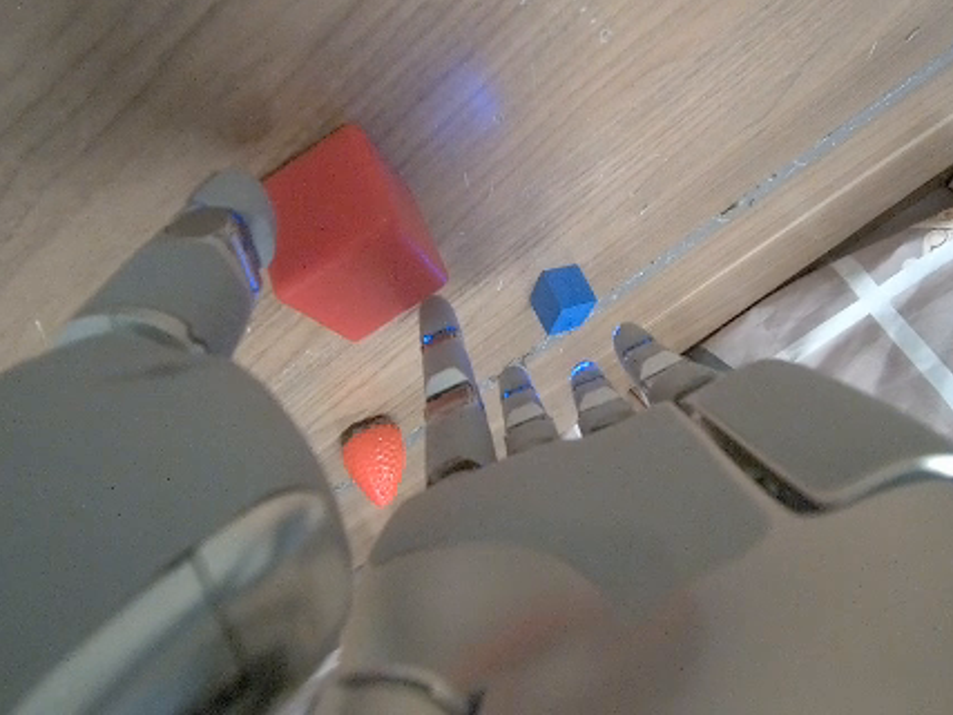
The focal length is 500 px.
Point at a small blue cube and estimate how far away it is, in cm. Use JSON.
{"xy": [565, 300], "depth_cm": 27.4}
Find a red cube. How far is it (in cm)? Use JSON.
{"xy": [349, 235], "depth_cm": 14.0}
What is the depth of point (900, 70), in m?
0.285
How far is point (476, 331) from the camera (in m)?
0.302
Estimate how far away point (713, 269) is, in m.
0.401
